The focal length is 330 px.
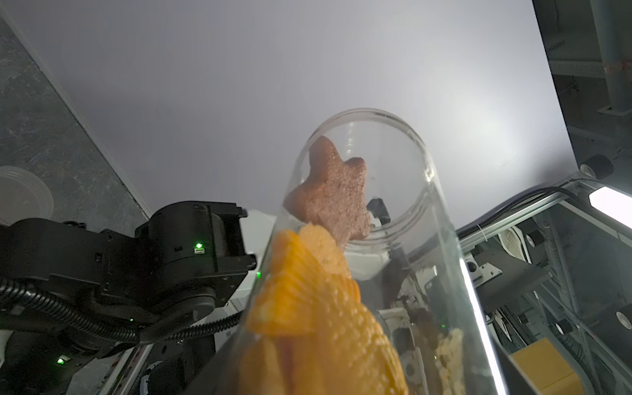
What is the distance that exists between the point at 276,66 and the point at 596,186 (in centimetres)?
74.4

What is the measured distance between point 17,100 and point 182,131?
0.247 m

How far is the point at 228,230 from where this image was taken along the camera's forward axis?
26.8cm

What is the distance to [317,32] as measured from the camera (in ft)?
2.118

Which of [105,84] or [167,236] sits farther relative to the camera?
[105,84]

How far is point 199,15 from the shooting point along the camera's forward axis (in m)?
0.632

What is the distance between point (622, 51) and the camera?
5.450 feet

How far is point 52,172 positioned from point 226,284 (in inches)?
17.95

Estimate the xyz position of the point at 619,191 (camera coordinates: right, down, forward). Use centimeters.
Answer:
(62.1, -1.0, 62.0)

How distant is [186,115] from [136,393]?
451 millimetres

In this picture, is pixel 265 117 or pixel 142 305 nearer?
pixel 142 305

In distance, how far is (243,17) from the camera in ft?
2.082

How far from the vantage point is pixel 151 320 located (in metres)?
0.241

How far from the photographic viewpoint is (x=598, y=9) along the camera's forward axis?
1.571 metres

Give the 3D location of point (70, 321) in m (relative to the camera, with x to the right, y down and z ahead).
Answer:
(-0.149, 0.069, 0.228)

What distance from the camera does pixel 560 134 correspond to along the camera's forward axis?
727mm

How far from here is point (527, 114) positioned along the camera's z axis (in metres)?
0.710

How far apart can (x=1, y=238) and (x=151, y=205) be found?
0.579 metres

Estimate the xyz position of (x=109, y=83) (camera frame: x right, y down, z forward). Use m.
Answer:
(-0.398, -0.211, 0.672)

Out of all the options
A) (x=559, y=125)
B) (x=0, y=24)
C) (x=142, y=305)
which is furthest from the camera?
(x=559, y=125)

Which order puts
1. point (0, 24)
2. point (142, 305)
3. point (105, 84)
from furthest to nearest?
point (105, 84), point (0, 24), point (142, 305)

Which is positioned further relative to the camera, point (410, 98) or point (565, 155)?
point (565, 155)

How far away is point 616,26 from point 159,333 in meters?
2.391
